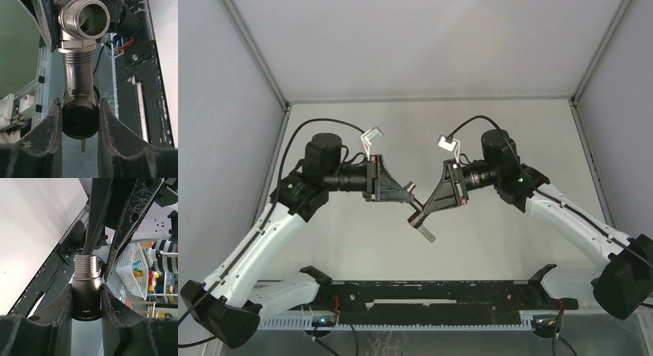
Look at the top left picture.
Compute the depth of the spot at (52, 24) in camera coordinates. Use inches. 4.8 inches
Say how far the spot at (143, 113) is from the spot at (52, 24). Use inches. 14.3 inches
How far is the spot at (113, 86) from the spot at (13, 138), in inches? 18.3 inches
closer one? the spot at (157, 141) / the spot at (143, 113) The spot at (157, 141)
Next: the spot at (150, 141) or the spot at (113, 86), which is closer to the camera? The spot at (150, 141)
Tell me how far into the scene the spot at (111, 41) sits, measured from the camera. Use inches. 23.1 inches
